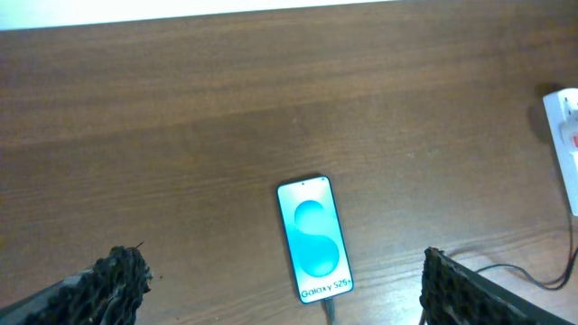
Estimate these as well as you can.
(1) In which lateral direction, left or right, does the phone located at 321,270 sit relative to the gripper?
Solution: right
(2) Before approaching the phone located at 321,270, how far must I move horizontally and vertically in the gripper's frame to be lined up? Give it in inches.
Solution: right 1.7 in, then down 8.8 in
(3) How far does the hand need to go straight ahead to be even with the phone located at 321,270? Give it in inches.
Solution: 8.4 in
